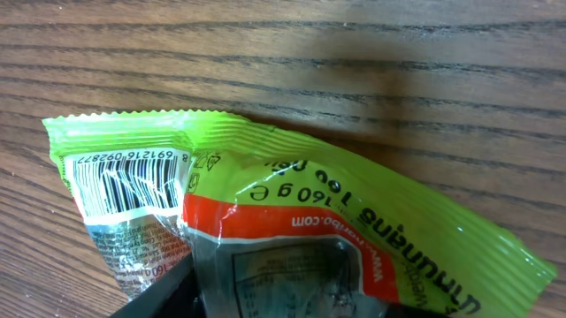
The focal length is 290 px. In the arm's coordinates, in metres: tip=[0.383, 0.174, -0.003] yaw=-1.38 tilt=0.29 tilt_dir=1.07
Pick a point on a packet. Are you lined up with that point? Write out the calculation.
Packet: at (325, 238)
Where the gripper would land: (279, 262)
Offset right in the image ≈ 0.015 m
Offset up in the image ≈ 0.020 m
Image right, in the arm's axes = (cos(yaw), sin(yaw)) = (cos(-1.38), sin(-1.38)) = (0.190, -0.982)
Image up, in the arm's axes = (-sin(yaw), cos(yaw)) = (0.982, 0.190)
Move = offset right * image right + offset up * image up = 0.015 * (0.190, -0.982) + 0.020 * (0.982, 0.190) = (0.022, -0.011) m
New position = tip + move = (0.383, 0.174) + (0.022, -0.011) = (0.405, 0.163) m
Length of the move = sqrt(0.022^2 + (-0.011)^2) = 0.025 m
Lined up (within 0.02 m)? 0.025 >= 0.02, so no
